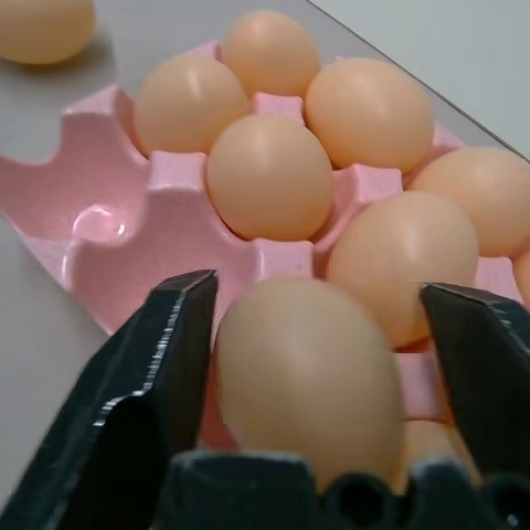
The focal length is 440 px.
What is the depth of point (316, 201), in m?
0.13
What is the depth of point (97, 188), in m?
0.15
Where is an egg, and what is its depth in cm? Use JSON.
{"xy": [311, 381], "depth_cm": 7.9}
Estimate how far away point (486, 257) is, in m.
0.13
